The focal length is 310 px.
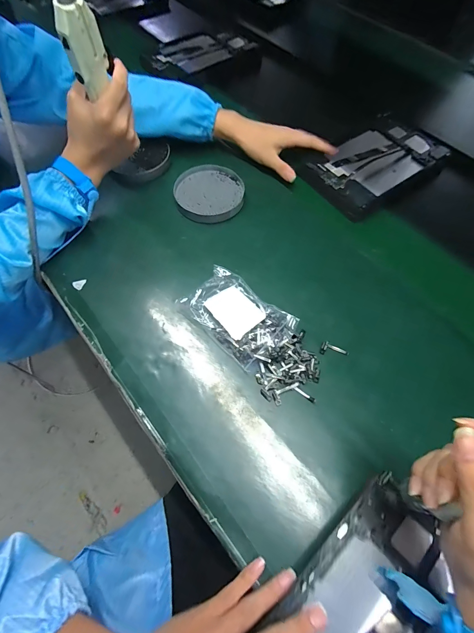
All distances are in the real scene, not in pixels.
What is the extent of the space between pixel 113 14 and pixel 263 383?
3.599ft

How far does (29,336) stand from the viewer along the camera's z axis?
708 mm

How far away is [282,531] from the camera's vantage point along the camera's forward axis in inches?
12.08

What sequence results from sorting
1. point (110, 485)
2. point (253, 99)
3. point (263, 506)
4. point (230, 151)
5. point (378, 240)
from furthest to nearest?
point (110, 485) > point (253, 99) > point (230, 151) > point (378, 240) > point (263, 506)

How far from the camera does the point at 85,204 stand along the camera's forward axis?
45.9 cm

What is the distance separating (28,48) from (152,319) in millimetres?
469

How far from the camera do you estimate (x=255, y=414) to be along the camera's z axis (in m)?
0.36

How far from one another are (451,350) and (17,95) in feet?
2.52

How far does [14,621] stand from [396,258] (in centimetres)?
60.2

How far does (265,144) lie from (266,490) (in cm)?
52.6

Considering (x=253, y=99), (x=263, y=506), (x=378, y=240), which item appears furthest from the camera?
(x=253, y=99)

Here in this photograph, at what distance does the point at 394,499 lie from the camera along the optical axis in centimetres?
29.8

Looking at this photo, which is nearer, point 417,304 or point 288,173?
point 417,304

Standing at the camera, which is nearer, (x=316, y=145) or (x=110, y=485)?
(x=316, y=145)

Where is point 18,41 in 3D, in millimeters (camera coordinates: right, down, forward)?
(-332, -417, 470)

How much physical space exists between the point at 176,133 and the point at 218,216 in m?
0.18

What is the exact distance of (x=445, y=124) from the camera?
950mm

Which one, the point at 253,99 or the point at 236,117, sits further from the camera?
the point at 253,99

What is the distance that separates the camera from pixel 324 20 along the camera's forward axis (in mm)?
874

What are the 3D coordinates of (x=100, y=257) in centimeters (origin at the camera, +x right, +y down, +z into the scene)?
(-20.7, -9.0, 47.2)

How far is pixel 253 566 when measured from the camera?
0.29 metres

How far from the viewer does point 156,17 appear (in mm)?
883

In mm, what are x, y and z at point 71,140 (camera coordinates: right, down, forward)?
(-227, -241, 426)
